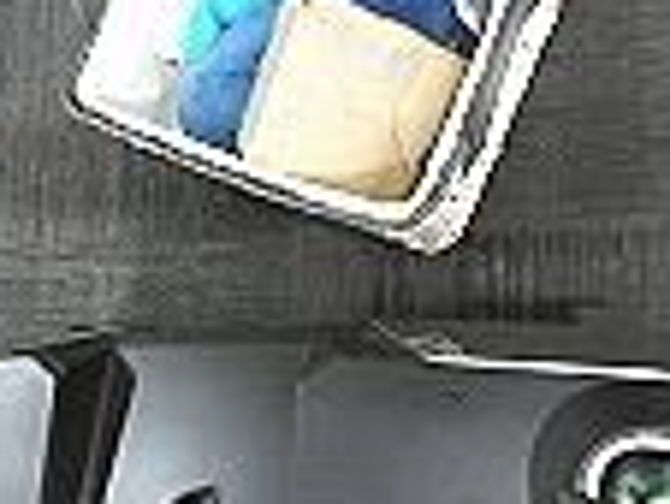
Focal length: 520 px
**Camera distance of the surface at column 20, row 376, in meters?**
0.371 meters

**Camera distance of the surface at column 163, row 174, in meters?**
0.667 meters

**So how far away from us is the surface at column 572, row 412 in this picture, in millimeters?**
248 millimeters

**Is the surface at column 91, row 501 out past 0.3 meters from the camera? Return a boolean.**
True

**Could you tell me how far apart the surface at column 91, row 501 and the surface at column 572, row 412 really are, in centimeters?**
33.6 centimeters

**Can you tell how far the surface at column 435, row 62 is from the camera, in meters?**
0.417 meters

